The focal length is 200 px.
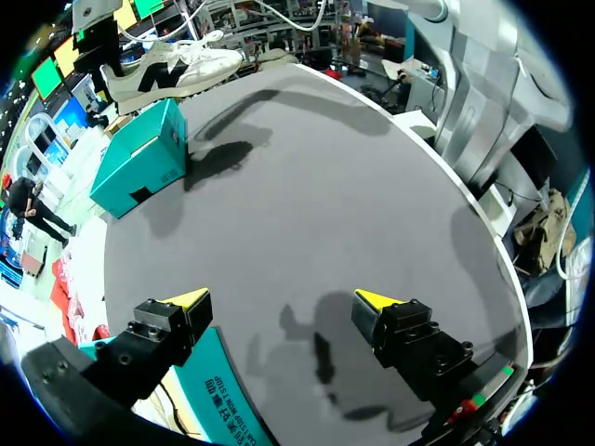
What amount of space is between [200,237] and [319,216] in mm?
245

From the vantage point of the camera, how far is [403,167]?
1.300 feet

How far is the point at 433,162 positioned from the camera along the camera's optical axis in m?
0.396

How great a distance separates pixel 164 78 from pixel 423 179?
58.6cm

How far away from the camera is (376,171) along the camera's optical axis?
0.400 m

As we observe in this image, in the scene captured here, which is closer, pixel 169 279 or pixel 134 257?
pixel 169 279

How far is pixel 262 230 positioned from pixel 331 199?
0.482ft

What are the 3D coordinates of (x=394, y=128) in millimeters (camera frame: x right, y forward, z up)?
(305, 468, 269)

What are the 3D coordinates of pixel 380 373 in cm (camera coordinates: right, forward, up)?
(14.6, 21.9, -24.6)

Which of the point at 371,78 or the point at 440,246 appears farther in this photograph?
the point at 371,78

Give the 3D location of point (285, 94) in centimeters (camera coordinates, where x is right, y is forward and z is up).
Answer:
(-1.5, 62.1, 47.0)

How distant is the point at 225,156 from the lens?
0.487 meters

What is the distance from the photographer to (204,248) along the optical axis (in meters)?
0.367

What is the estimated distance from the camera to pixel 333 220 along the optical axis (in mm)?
359

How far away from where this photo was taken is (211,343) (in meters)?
0.263

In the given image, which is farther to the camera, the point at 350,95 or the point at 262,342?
the point at 350,95

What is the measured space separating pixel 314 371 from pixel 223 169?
1.555ft

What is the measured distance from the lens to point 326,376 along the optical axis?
23.3cm

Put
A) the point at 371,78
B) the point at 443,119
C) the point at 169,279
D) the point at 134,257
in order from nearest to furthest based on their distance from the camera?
the point at 169,279 → the point at 134,257 → the point at 443,119 → the point at 371,78

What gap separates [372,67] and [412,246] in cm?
345.9

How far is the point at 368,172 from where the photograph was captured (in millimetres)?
401

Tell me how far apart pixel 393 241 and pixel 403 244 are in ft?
0.066

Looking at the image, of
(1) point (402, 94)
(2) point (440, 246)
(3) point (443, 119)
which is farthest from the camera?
(1) point (402, 94)
